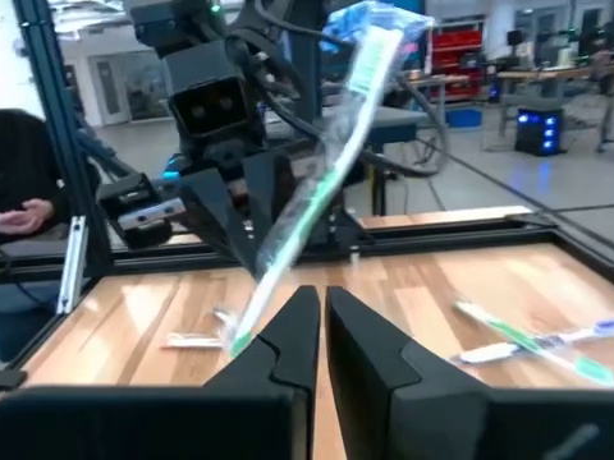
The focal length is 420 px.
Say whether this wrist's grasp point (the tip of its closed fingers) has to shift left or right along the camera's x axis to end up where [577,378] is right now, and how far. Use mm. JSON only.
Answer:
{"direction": "right", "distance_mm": 245}

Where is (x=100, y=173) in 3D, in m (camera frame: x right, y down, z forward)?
(-0.322, -0.089, 0.627)

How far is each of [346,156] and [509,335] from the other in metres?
0.358

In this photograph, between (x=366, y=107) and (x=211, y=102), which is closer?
(x=366, y=107)

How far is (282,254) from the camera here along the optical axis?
220mm

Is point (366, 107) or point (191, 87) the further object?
point (191, 87)

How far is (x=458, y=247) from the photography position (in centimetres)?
67.1

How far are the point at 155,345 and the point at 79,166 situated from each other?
30.3cm

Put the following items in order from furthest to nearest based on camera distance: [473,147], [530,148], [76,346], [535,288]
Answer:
[473,147] > [530,148] > [535,288] > [76,346]

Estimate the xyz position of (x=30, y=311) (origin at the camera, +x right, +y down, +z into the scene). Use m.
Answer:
(-0.801, 0.235, 1.147)

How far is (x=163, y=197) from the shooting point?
284 mm

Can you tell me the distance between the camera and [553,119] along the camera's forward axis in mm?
4427

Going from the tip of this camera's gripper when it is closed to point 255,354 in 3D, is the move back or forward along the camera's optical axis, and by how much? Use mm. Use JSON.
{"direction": "back", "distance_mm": 42}

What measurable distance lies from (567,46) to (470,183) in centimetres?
230.4

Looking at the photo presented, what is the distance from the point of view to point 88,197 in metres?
0.618

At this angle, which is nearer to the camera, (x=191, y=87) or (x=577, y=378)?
(x=191, y=87)

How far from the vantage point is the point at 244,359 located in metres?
0.066

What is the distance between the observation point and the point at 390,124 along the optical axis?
1.086 m

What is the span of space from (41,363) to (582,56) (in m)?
5.722

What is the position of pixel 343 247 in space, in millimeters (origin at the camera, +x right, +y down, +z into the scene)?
(56, 27, 657)

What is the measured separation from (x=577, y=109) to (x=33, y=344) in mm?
6040

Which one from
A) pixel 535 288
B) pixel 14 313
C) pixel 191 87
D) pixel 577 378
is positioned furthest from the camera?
pixel 14 313

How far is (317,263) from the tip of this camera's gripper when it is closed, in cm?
54.6

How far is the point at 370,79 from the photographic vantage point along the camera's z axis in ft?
0.634

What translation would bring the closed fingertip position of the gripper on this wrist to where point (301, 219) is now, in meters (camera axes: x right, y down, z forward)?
(-0.007, -0.024, 0.103)

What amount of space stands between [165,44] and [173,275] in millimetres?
436

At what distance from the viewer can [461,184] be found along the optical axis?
3.849 m
